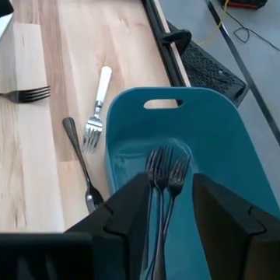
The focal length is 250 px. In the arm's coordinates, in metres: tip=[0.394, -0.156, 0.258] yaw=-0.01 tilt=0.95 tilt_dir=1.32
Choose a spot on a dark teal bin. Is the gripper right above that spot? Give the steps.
Dark teal bin: pixel (236, 155)
Spot straight below the gripper: (90, 256)
Error right in the image ≈ 0.172 m
Error up in the image ≈ 0.125 m
Image right, in the arm's axes = (cos(yaw), sin(yaw)) = (cos(-0.01), sin(-0.01)) = (1.000, -0.010)
Image up, in the arm's axes = (-sin(yaw), cos(yaw)) = (0.010, 1.000)
Move = error right × image right + error up × image up = 0.172 × (1.000, -0.010) + 0.125 × (0.010, 1.000) = (0.173, 0.123) m
Target = tip + move = (0.394, -0.156) + (0.173, 0.123) = (0.567, -0.033) m
Length of the move = √(0.173² + 0.123²) = 0.212 m
Lined up (within 0.02 m)? 0.212 ≥ 0.02, so no
